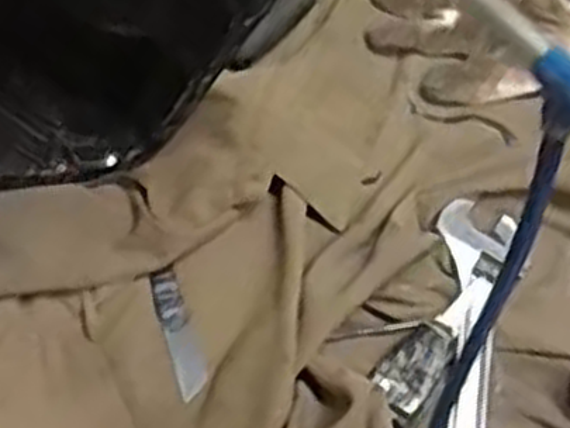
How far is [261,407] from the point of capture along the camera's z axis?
0.656 metres

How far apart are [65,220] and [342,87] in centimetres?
23.4

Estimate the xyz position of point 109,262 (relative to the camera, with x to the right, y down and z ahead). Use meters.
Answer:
(-0.119, 0.033, 0.704)

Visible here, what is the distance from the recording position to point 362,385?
0.651 metres

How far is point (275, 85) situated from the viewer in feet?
2.544

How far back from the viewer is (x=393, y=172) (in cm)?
76.7

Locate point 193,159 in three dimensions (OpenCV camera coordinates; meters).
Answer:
(-0.066, -0.039, 0.747)

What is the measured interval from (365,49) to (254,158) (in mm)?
139

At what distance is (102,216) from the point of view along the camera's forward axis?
708 mm

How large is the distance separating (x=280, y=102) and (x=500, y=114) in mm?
169

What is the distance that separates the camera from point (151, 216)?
708mm

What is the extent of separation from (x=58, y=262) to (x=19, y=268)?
1.02 inches

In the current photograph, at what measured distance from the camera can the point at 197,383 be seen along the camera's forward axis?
68.8 centimetres

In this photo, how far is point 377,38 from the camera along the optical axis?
808 mm

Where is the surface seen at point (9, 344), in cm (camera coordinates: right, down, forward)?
(-17.9, 8.4, 67.6)

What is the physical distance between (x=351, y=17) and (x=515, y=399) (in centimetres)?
32.1

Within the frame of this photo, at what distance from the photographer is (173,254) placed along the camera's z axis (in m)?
0.716
